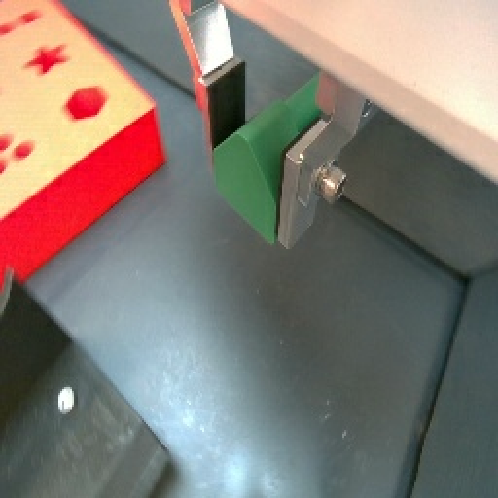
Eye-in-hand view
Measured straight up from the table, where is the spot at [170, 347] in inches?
0.0 inches
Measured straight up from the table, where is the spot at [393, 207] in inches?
0.7 inches
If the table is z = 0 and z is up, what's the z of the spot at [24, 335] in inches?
1.7 inches
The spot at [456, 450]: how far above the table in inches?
0.8 inches
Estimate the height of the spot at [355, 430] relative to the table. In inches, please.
0.0 inches
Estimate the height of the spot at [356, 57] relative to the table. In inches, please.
6.8 inches
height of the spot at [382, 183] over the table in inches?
0.9 inches
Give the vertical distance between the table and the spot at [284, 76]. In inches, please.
1.7 inches
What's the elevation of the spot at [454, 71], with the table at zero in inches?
7.0 inches
